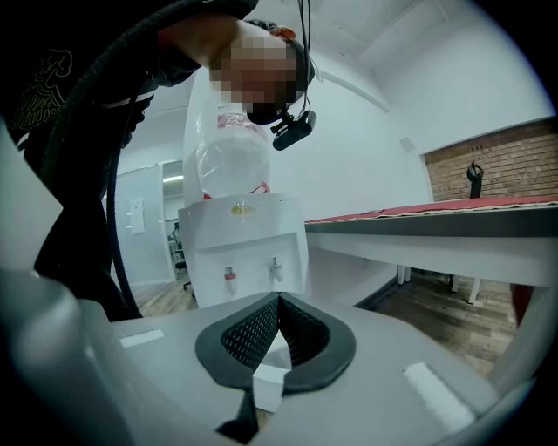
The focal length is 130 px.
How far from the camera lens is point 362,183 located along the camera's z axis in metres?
0.810

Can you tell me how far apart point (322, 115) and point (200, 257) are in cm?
105.0

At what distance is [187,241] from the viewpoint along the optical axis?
0.822 ft

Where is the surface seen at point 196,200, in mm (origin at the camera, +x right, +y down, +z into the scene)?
(-359, -105, 507)

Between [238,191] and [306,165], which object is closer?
[238,191]

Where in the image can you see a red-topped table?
(436, 219)

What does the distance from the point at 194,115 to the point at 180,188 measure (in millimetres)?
2370

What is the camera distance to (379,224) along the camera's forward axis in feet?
0.508

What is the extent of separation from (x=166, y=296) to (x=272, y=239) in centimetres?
215.2

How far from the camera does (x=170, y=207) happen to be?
85.79 inches

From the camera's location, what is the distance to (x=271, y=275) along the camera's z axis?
1.021 feet

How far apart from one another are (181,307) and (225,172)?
5.663ft

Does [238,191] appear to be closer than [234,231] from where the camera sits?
No

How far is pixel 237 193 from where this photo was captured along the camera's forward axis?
351 mm

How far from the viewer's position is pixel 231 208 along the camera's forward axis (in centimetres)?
27.4

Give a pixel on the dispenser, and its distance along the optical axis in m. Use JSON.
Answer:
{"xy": [244, 253], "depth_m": 0.290}

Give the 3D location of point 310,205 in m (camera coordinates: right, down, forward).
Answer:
(0.159, -0.104, 0.674)

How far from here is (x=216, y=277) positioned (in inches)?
10.73

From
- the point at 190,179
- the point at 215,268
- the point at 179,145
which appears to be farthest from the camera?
the point at 179,145
